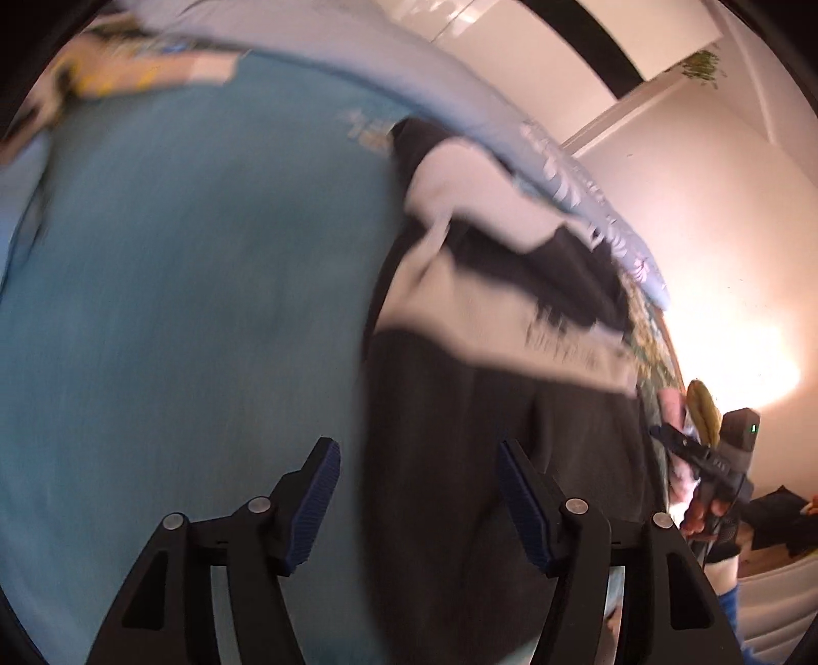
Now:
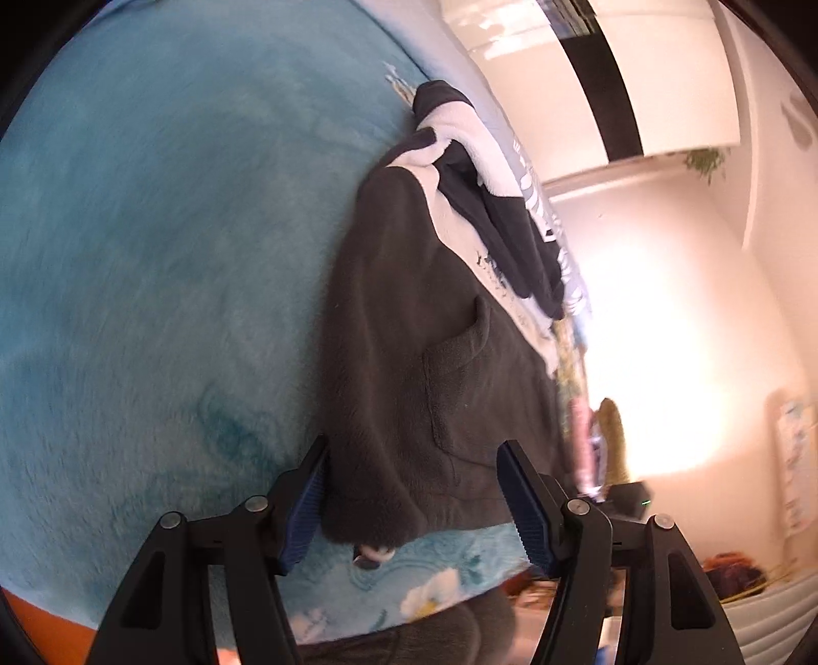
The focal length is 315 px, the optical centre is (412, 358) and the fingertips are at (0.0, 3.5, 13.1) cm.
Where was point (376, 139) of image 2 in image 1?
[362, 246]
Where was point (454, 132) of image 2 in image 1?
[449, 203]
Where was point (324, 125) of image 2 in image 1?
[293, 281]
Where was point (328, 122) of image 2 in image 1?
[297, 270]
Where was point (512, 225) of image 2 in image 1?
[554, 268]
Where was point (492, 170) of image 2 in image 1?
[509, 226]
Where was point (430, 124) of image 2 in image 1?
[418, 196]
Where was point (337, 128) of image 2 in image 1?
[310, 272]
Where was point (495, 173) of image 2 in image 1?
[514, 228]
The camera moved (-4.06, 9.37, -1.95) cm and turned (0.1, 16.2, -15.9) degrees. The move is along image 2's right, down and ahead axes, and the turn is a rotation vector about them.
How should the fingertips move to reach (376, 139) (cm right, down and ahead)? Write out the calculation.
Match in image 1: (362, 246)
Lens distortion: too large to triangulate
Estimated depth ≈ 22.6 cm
Right of the camera ≈ -3.2 cm
Down from the camera ≈ -19.3 cm
Offset = (right, down, depth) - fingertips = (-3.2, -19.3, 22.6) - (0.0, 3.5, 13.1) = (-3.2, -22.8, 9.5) cm
Would closing now pinch that exact spot? no
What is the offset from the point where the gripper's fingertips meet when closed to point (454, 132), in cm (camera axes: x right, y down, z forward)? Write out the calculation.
Match in image 1: (449, 203)
Lens distortion: too large to triangulate
Estimated depth ≈ 21.0 cm
Right of the camera ≈ 3.4 cm
Down from the camera ≈ -18.7 cm
Offset = (right, down, depth) - fingertips = (3.4, -18.7, 21.0) - (0.0, 3.5, 13.1) = (3.4, -22.2, 7.9) cm
Would closing now pinch that exact spot? no
